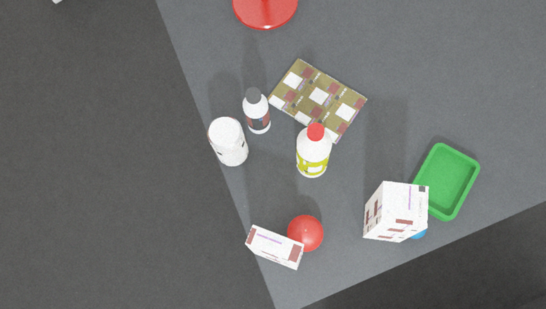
What's the distance to pixel (x=297, y=232) from the camera position? (Unit: cm)
=> Pixel (x=297, y=232) lies at roughly 80.1 cm from the camera.
Of pixel (x=253, y=14) and the can near (x=228, y=140), which one is farther from the camera?
=> For the can near (x=228, y=140) versus pixel (x=253, y=14), the deeper object is pixel (x=253, y=14).
Depth reading at the bottle near (x=313, y=150)? (Unit: cm)
=> The bottle near (x=313, y=150) is at a depth of 75.8 cm.
i need the depth for the tray near (x=446, y=179)
(Unit: cm)
=> The estimated depth of the tray near (x=446, y=179) from the camera is 87.7 cm.
what depth is the book near (x=317, y=99) at
(Unit: cm)
=> The book near (x=317, y=99) is at a depth of 93.9 cm.
In this picture, how far from the camera is pixel (x=452, y=182)? (Unit: cm)
=> The camera sees pixel (x=452, y=182) at a depth of 87.5 cm.
